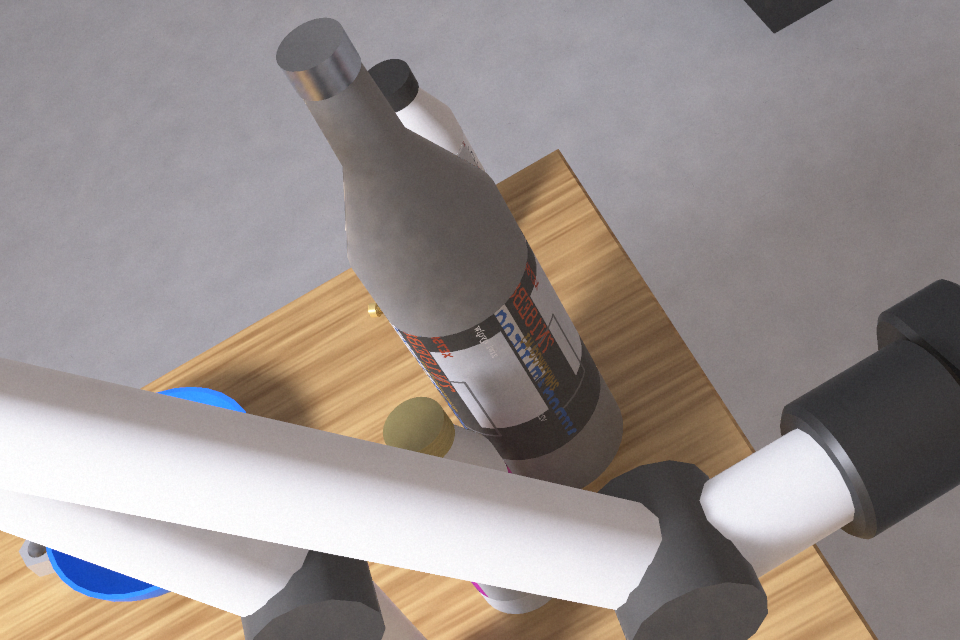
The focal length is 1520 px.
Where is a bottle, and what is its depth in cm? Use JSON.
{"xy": [456, 275], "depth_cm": 66.9}
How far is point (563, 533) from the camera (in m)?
0.55
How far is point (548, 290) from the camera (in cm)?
73.0
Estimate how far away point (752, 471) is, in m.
0.58
